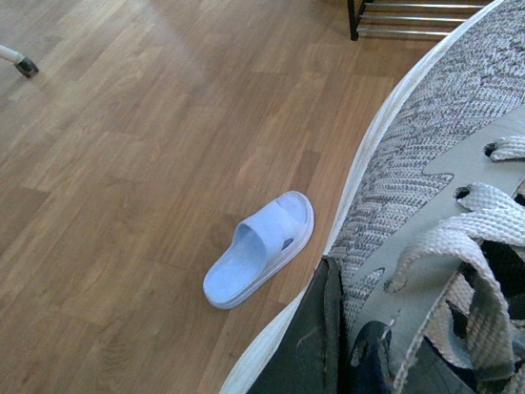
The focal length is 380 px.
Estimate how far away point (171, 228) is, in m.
0.712
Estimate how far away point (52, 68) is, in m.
1.145
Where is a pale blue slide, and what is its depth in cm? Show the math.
Position in the image: (258, 249)
Opposite edges: (205, 294), (310, 203)
Size in the image = √((310 − 205)² + (294 − 203)²) = 139 px
Physical size ≈ 22.6 cm
Depth = focal length × physical size / size in the image = 380 × 22.6 / 139 = 61.8 cm
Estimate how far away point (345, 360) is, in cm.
7.0
